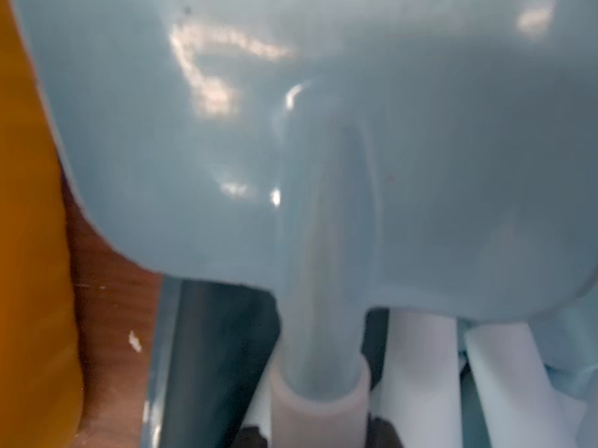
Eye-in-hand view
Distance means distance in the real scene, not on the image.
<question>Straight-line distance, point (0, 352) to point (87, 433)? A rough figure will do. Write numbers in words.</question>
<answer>three inches</answer>
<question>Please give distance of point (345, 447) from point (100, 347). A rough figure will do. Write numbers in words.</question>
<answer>six inches</answer>
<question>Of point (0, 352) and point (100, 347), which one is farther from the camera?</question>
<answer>point (100, 347)</answer>
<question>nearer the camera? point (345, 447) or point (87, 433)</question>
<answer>point (345, 447)</answer>
